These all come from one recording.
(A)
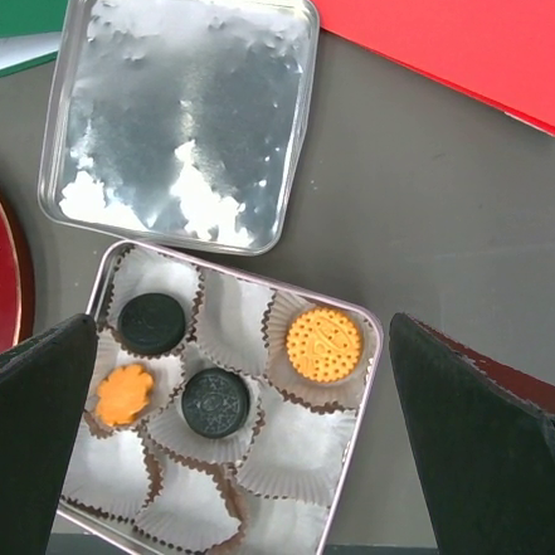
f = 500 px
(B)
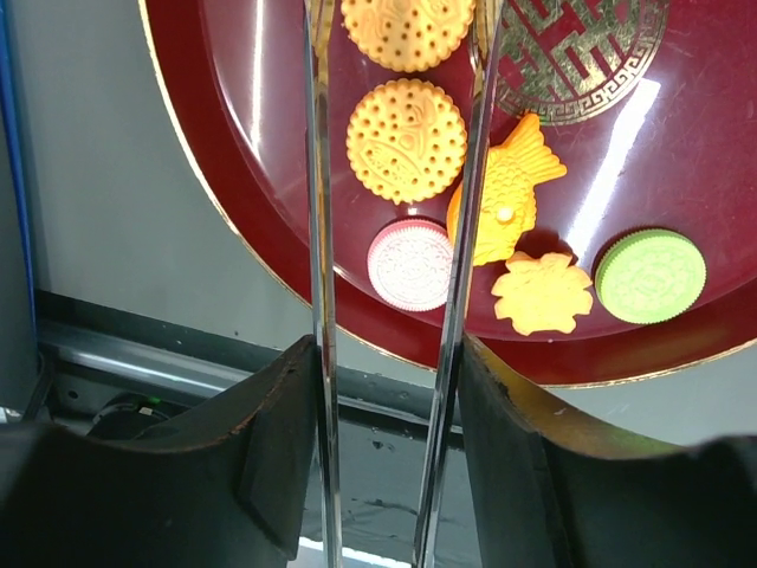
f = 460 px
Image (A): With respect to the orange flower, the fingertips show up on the right side of the frame.
